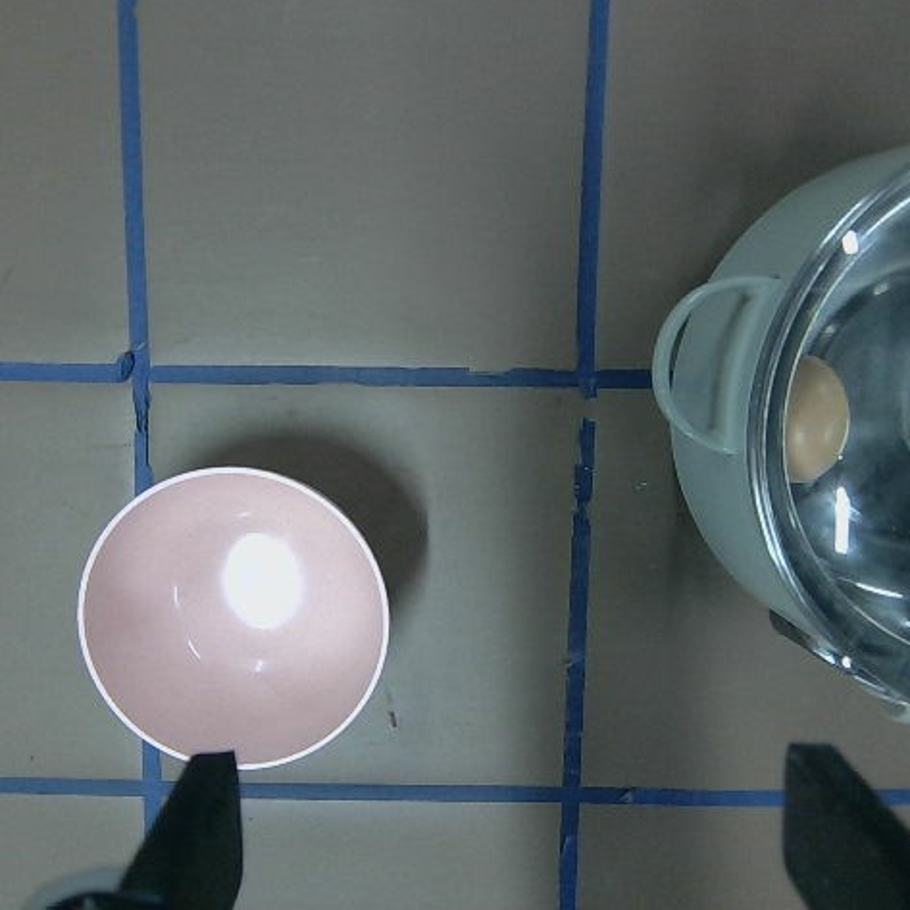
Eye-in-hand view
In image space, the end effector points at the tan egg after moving up.
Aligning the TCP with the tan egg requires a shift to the right.
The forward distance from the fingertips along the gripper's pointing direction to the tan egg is 24.6 cm.
